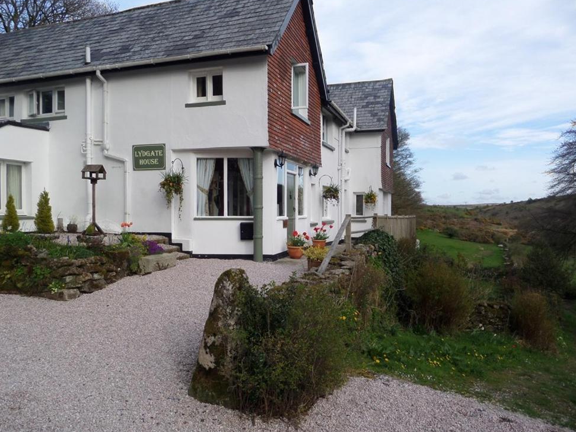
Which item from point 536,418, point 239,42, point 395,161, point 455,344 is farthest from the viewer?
point 395,161

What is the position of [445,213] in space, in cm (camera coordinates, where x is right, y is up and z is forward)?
(1778, 23, 5284)

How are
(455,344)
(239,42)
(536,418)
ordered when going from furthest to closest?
(239,42), (455,344), (536,418)

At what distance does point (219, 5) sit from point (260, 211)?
6086 millimetres

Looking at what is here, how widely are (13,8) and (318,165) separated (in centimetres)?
2019

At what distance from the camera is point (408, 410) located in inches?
187

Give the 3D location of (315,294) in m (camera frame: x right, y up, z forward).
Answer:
(0.29, -0.82, 4.91)

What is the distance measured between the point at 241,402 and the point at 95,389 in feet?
4.76

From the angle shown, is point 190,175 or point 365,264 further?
point 190,175

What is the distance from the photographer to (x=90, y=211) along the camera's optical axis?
12.6 m

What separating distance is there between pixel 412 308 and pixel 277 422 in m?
7.08

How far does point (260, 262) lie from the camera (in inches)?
448

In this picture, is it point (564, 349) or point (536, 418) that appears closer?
point (536, 418)

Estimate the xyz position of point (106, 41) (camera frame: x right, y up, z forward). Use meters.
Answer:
(-5.21, 4.99, 13.40)

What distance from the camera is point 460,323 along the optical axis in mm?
10381

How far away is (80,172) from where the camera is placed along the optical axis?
12.8m

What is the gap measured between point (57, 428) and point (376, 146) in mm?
20939

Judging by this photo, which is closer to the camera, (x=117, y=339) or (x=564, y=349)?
(x=117, y=339)

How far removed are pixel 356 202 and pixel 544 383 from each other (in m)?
16.3

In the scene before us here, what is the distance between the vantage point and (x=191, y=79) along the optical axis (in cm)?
1183

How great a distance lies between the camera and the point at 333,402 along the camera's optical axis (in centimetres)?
467

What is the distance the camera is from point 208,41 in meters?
11.7

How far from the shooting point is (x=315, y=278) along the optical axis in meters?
7.52
